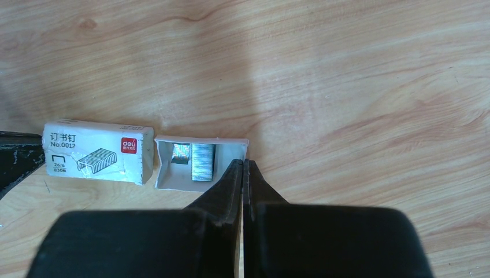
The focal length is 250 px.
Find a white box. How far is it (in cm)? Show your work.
Position in the image: (99, 152)
Endpoints: (95, 178), (100, 123)
Apparent size = √((100 − 95)² + (178 − 123)²) = 55 px
Physical size ≈ 3.1 cm
Distance from the camera = focal length × physical size ÷ apparent size = 250 × 3.1 ÷ 55 = 14.1 cm
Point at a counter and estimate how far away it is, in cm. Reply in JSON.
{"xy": [346, 87], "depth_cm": 14.5}
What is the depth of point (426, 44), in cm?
13.9
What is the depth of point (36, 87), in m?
0.143
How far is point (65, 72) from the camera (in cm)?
14.1
